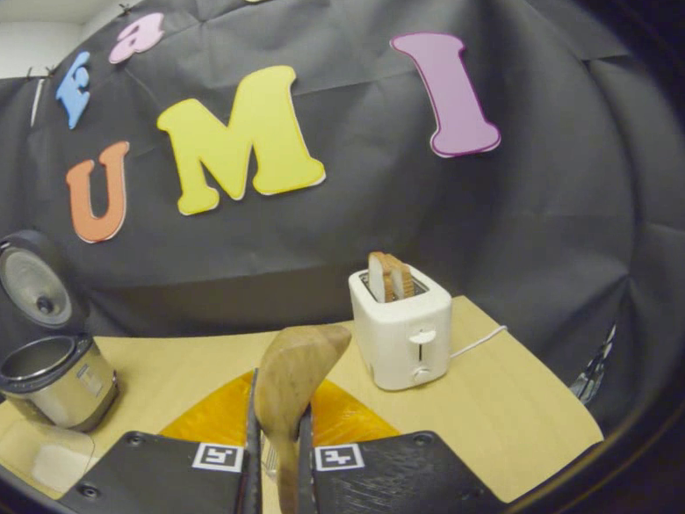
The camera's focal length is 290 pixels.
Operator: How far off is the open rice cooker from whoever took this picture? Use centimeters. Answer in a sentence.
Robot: The open rice cooker lies at roughly 23.4 cm from the camera.
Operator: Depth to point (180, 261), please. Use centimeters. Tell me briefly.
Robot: The photo places point (180, 261) at a depth of 60.0 cm.
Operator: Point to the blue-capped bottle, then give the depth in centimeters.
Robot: I can't find the blue-capped bottle in this picture.
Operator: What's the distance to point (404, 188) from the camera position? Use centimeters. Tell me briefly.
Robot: The photo places point (404, 188) at a depth of 54.7 cm.
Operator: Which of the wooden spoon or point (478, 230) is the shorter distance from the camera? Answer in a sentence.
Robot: When the wooden spoon and point (478, 230) are compared by distance to the camera, the closer is the wooden spoon.
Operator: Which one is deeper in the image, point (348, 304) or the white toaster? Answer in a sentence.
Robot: In this photo, of the white toaster and point (348, 304), the more distant one is point (348, 304).
